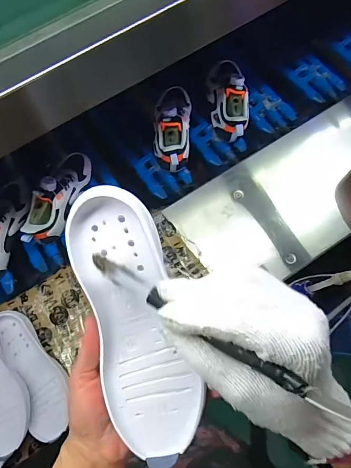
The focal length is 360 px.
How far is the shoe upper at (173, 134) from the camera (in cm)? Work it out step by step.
Opposite edges: (174, 86), (170, 172)
Real size: about 17.9 cm
Apparent size = sqrt((174 - 170)^2 + (172 - 86)^2) = 86 px
Distance from the camera = focal length * real size / apparent size = 360 * 17.9 / 86 = 74.9 cm
